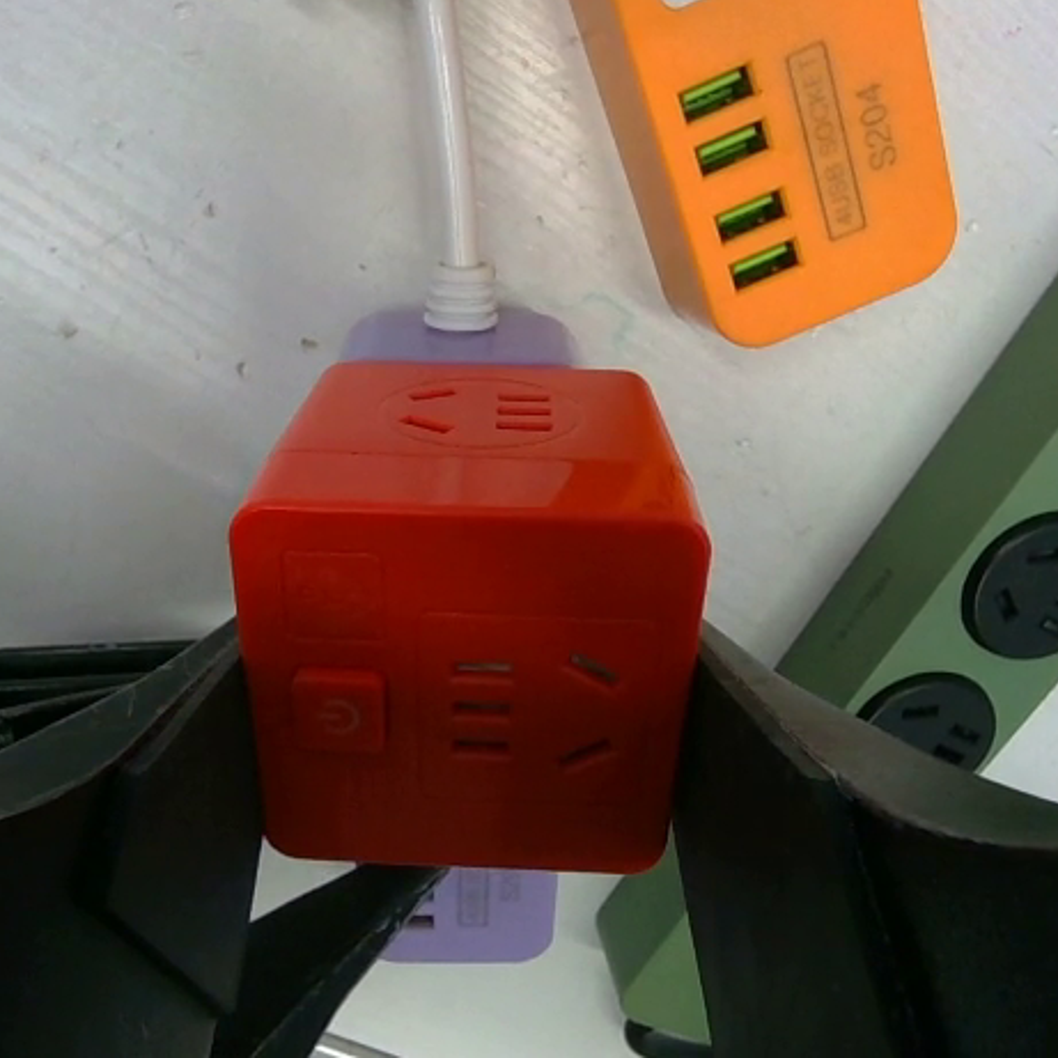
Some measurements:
(1) If you're looking at the orange USB strip in the image and want to look at the red cube adapter next, which way do you shift your gaze, left or right?
Solution: left
(2) Moving your eyes downward from the top of the picture, which do you hit first: the red cube adapter or the orange USB strip?
Solution: the orange USB strip
(3) If the image were flipped so that up becomes down, which side of the red cube adapter would the orange USB strip be on, right or left?
Solution: right
